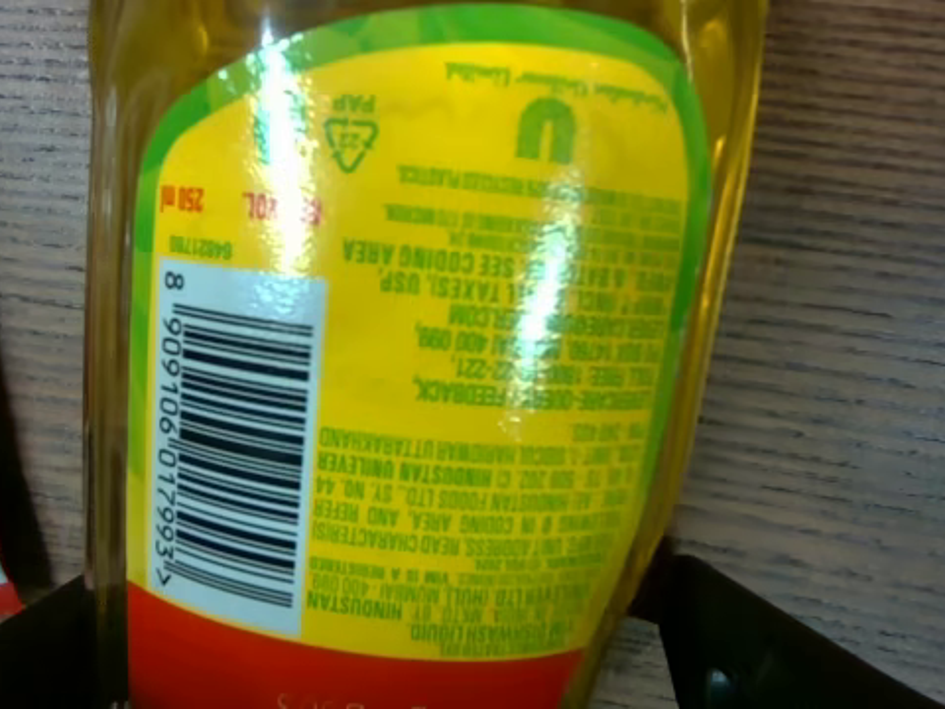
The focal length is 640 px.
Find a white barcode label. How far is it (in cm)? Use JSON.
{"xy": [239, 327], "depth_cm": 5.8}
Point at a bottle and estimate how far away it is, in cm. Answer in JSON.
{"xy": [418, 186], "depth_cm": 5.6}
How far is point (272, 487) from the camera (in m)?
0.060
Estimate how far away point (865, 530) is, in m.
0.094
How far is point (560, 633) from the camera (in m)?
0.066
